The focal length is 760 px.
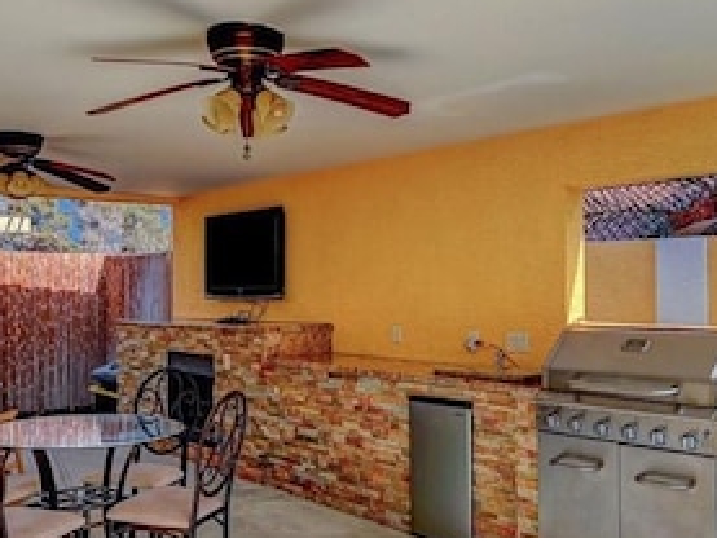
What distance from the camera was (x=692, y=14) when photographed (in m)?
2.83

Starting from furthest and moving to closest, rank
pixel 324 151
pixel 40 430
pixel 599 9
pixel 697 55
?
pixel 324 151 → pixel 40 430 → pixel 697 55 → pixel 599 9

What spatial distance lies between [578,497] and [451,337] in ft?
5.80

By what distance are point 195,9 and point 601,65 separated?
1.82 metres

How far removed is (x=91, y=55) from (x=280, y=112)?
927 millimetres

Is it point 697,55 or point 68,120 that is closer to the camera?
point 697,55

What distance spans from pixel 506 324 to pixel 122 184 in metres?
4.07

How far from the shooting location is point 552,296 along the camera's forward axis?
466cm

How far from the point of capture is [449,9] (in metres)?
2.81

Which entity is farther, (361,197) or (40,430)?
(361,197)

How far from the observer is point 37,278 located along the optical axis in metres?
9.25

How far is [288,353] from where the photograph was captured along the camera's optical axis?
5.98 metres

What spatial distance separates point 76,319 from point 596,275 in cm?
624

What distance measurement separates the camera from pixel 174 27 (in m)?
2.95

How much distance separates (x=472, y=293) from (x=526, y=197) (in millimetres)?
743

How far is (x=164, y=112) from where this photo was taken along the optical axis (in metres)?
4.41

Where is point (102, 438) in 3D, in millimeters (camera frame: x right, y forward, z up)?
(-1333, 3928, -884)

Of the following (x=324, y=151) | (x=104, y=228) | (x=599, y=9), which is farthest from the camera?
(x=104, y=228)

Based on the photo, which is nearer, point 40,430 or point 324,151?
point 40,430

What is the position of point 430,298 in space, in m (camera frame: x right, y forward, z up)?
(0.51, 5.43, -0.22)

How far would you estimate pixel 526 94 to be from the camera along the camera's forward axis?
397 cm

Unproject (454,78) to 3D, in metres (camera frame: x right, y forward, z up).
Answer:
(0.46, 3.72, 0.91)

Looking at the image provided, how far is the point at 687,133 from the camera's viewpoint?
4100 mm
